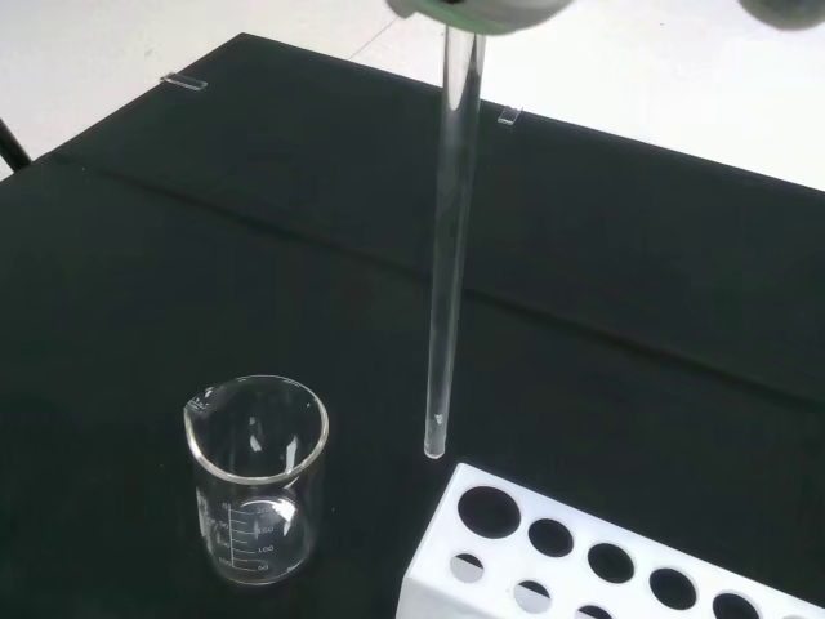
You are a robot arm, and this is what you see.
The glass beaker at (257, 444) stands 9.7 centimeters high.
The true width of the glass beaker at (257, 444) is 6.1 centimeters.
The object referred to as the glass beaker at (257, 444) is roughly 11.3 centimeters long.
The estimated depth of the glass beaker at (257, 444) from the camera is 42.5 centimeters.
